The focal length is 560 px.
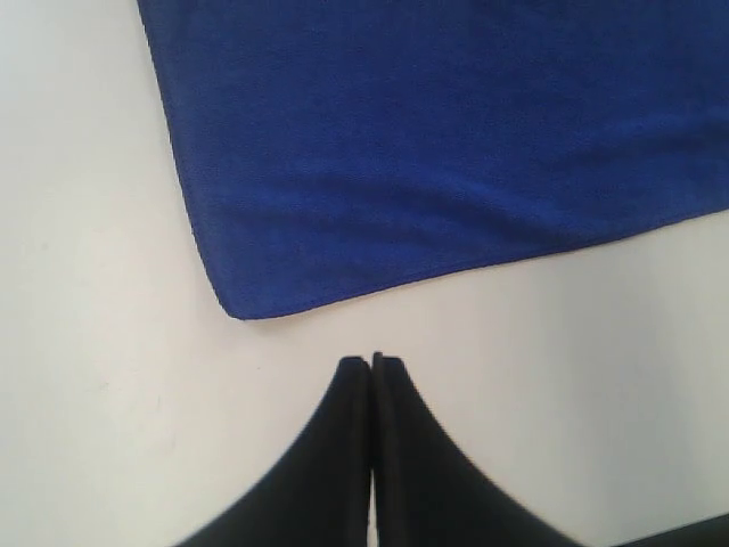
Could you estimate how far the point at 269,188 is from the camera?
1.082ft

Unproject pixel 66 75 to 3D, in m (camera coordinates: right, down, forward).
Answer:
(-0.175, -0.102, 0.335)

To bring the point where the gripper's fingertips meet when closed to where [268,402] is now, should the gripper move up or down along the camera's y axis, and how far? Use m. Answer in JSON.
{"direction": "down", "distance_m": 0.057}

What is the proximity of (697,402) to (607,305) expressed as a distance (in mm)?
79

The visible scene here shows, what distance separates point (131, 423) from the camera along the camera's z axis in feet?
1.035

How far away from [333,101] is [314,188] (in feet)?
0.181

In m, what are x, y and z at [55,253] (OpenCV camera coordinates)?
(-0.176, 0.003, 0.324)

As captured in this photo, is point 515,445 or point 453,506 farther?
point 515,445

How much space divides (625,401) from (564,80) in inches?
7.96

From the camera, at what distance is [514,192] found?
13.57 inches

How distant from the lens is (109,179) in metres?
0.331

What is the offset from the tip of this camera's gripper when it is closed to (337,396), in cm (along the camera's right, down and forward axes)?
(-0.6, -0.7, -2.3)

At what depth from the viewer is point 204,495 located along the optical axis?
314mm

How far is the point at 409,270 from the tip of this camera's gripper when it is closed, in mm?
218

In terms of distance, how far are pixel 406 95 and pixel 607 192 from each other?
13.8 centimetres

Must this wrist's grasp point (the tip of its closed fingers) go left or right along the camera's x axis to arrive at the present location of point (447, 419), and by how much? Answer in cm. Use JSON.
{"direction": "right", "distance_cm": 4.8}

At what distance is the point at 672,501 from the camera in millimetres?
337

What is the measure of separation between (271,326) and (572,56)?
253 mm

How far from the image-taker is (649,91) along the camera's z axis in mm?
358

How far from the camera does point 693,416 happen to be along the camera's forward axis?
344 millimetres

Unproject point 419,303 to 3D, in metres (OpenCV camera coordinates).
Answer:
(0.035, 0.034, 0.339)

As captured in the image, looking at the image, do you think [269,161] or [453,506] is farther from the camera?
[269,161]

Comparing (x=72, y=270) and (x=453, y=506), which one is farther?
(x=72, y=270)

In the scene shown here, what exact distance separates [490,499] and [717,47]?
385 mm

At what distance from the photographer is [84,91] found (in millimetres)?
335
